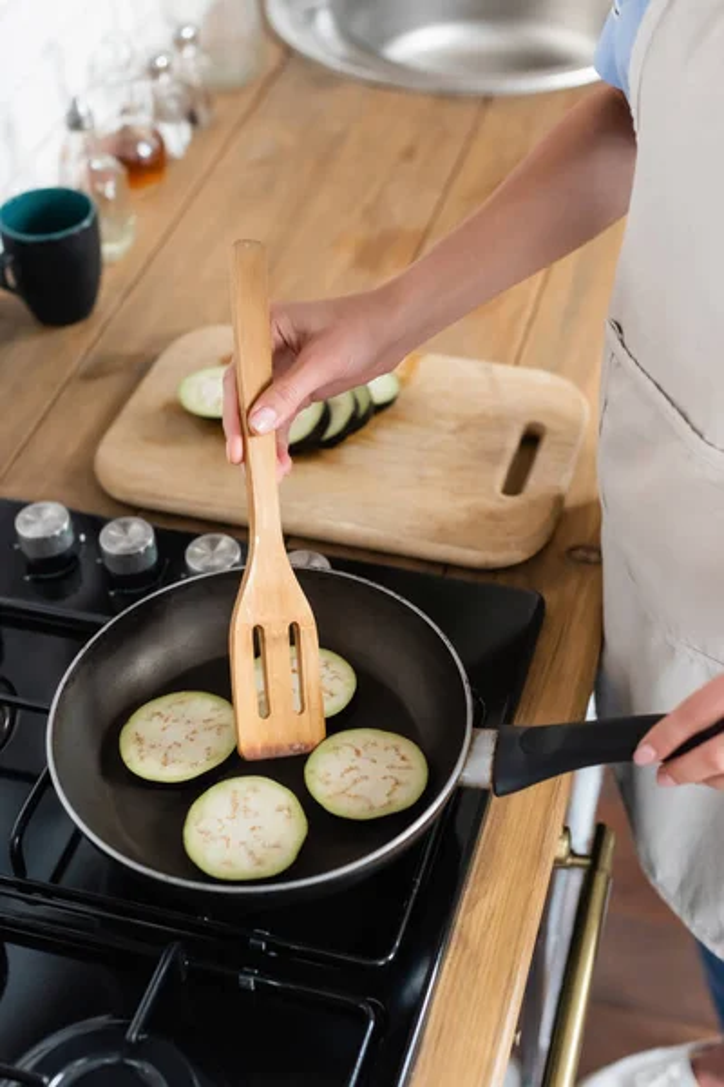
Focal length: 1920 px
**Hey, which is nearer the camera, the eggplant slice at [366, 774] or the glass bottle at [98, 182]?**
Depth-wise, of the eggplant slice at [366, 774] and the glass bottle at [98, 182], the nearer is the eggplant slice.

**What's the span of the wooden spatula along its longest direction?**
The longest visible dimension of the wooden spatula is 0.315 meters.

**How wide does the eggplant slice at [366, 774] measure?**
The eggplant slice at [366, 774] is approximately 0.074 meters in width.

